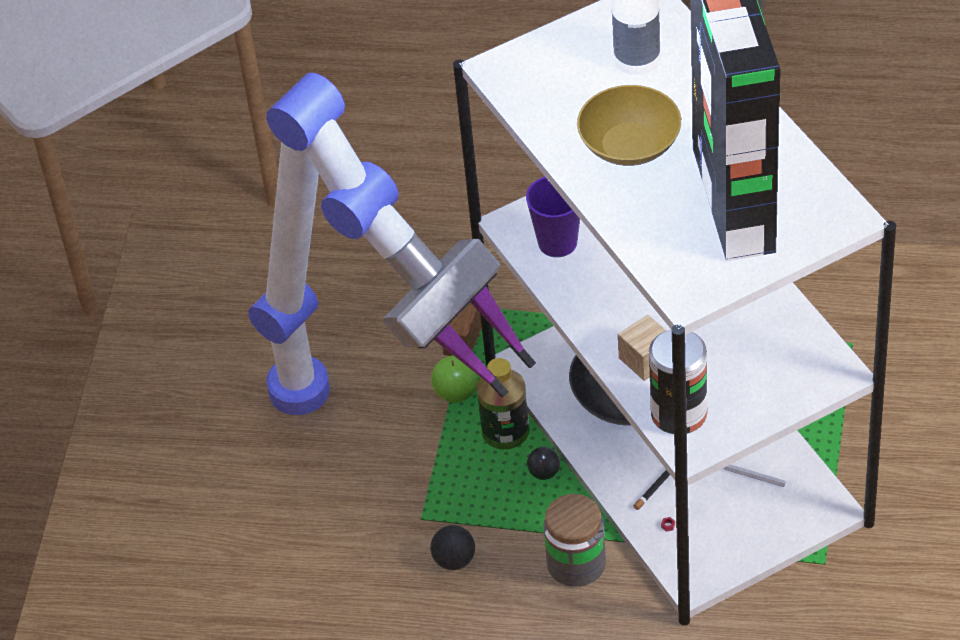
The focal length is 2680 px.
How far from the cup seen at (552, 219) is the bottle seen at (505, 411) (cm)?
31 centimeters
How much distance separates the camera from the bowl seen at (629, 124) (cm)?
306 centimeters
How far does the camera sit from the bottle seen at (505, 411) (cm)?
342 centimeters
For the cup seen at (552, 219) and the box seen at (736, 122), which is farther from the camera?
The cup
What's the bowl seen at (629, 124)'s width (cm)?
12 centimeters
